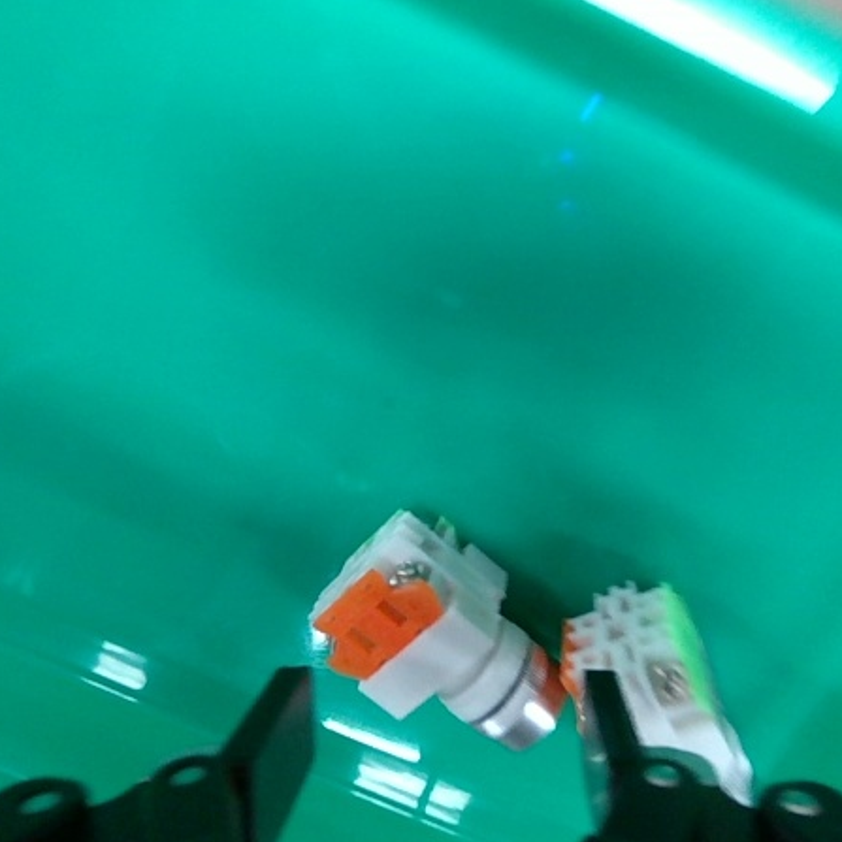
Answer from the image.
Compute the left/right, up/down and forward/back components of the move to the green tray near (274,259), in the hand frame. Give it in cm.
4.1 centimetres to the left / 10.1 centimetres up / 1.7 centimetres forward.

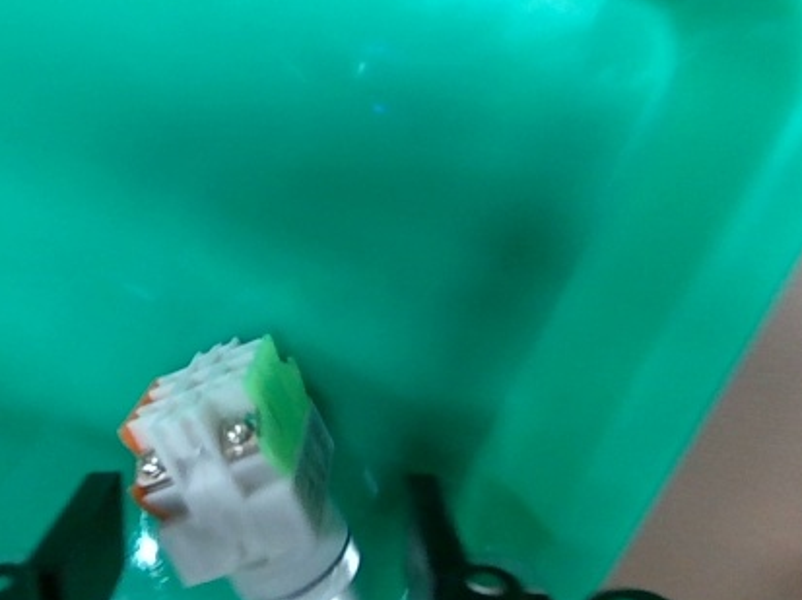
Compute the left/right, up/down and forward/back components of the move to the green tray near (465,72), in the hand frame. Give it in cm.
4.1 centimetres to the right / 9.3 centimetres up / 0.7 centimetres back.

